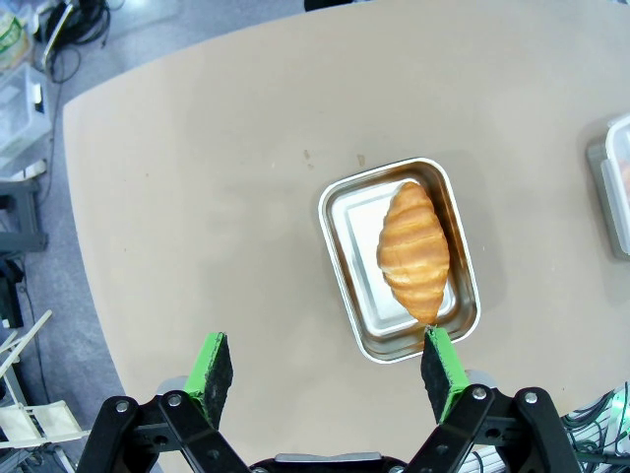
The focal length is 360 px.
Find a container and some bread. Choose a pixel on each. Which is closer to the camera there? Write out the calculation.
Container: pixel (355, 202), depth ~ 36.8 cm
Bread: pixel (411, 253), depth ~ 33.1 cm
Compare the depths: 33.1 < 36.8
Answer: bread
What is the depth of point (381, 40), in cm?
35.5
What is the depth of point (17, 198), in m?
1.165
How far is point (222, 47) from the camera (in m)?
0.366
